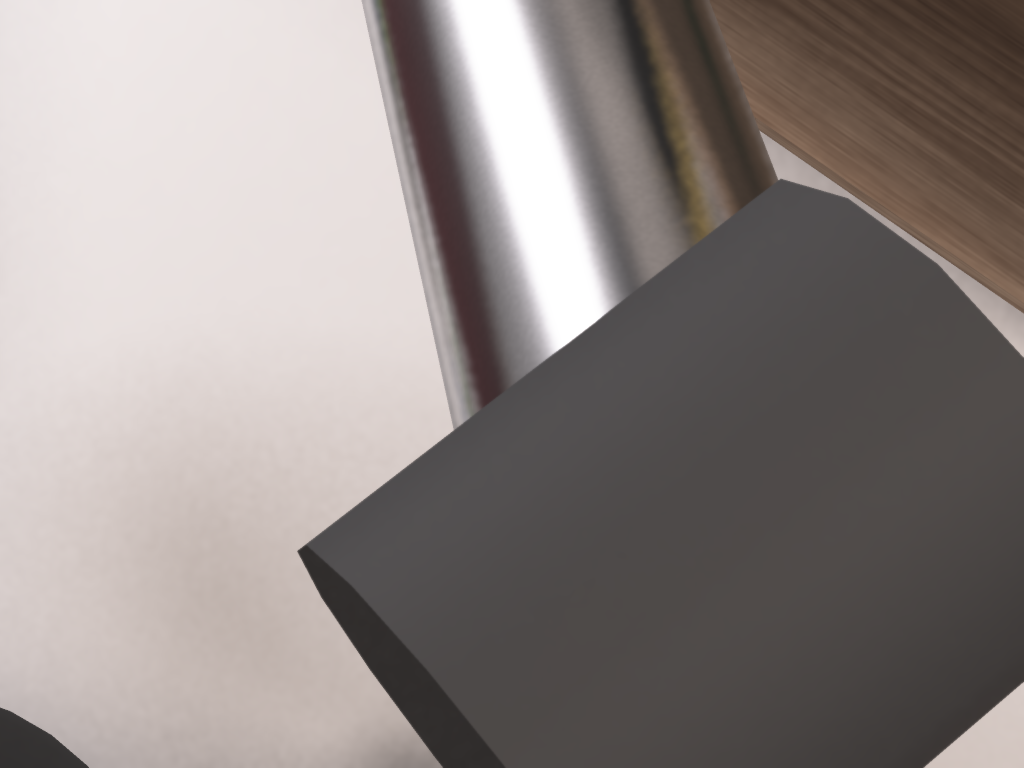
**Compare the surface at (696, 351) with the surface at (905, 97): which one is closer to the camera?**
The surface at (696, 351)

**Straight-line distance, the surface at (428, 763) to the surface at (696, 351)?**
51.5 cm

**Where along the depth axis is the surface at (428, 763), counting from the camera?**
72.0 cm

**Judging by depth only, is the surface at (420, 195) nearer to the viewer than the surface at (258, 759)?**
Yes

